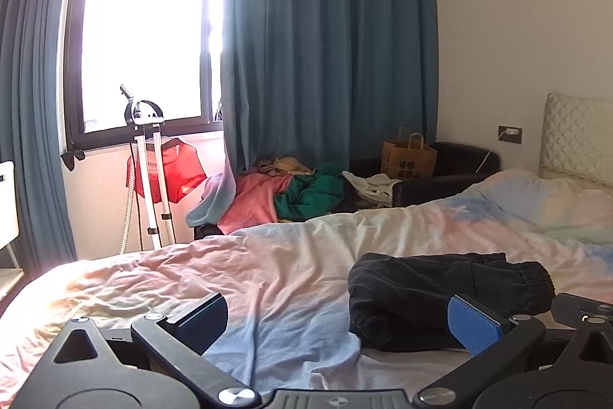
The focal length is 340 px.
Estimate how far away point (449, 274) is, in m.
0.587
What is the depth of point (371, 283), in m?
0.549
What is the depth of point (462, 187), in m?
1.536
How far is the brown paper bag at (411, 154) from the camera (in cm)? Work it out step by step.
Real size ~ 31.3 cm
Edge pixels: (382, 152), (436, 157)
Apparent size = sqrt((436 - 382)**2 + (157 - 152)**2) = 54 px
Depth = focal length * real size / apparent size = 340 * 31.3 / 54 = 197.1 cm
